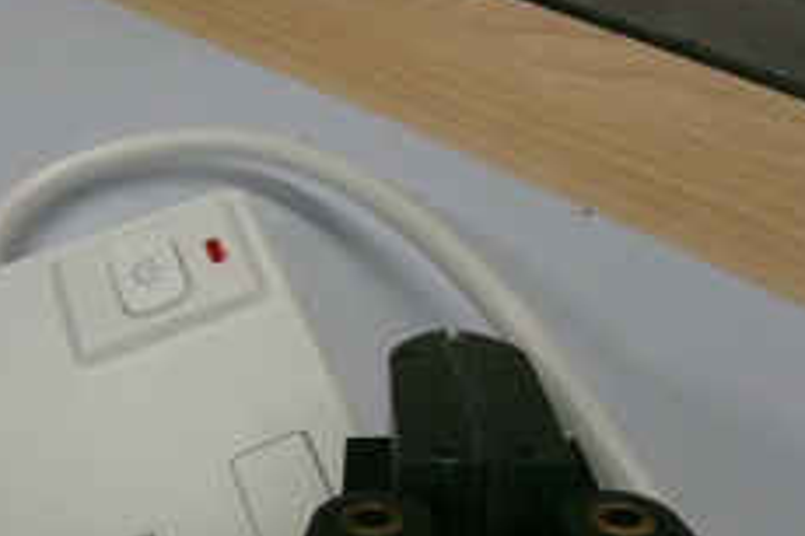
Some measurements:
Please work out how wide the switch at pixel column 148, row 271 is.
Answer: Roughly 13 millimetres.
The switch at pixel column 148, row 271 — depth?
Answer: Roughly 149 millimetres.
